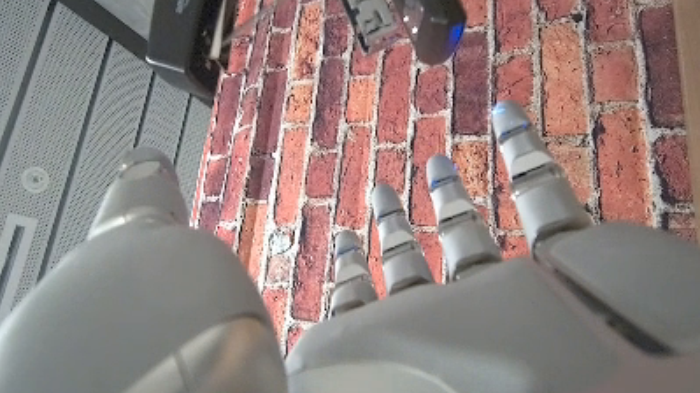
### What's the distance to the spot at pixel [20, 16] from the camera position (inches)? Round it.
43 in.

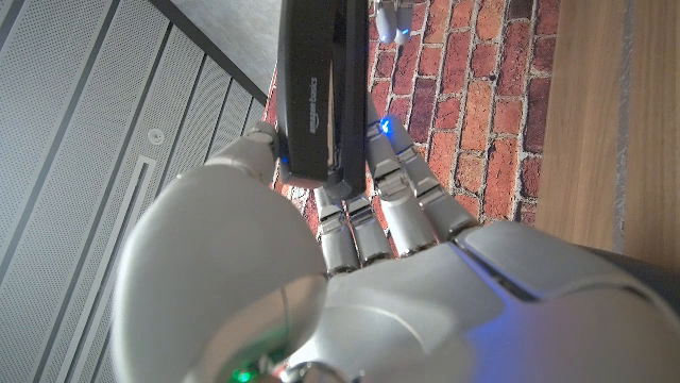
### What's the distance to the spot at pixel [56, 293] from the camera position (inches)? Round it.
37 in.

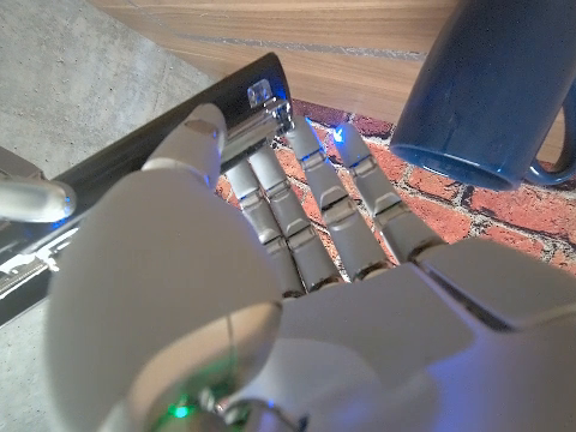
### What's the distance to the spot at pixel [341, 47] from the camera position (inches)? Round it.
13 in.

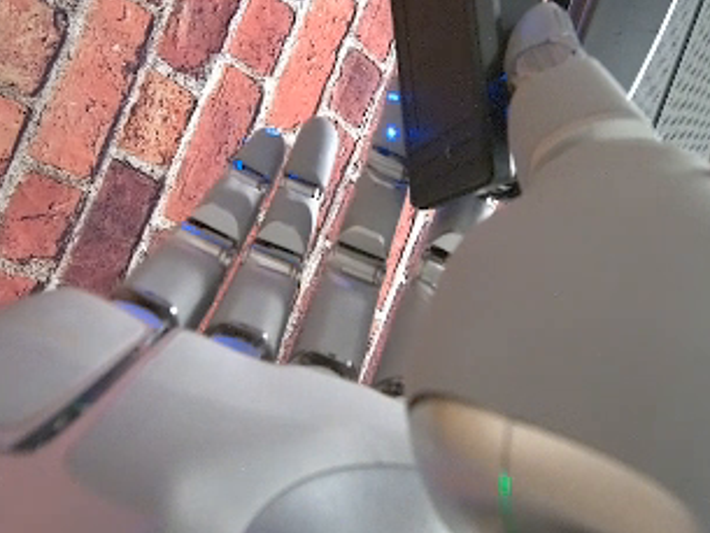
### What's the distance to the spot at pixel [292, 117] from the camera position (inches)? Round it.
25 in.

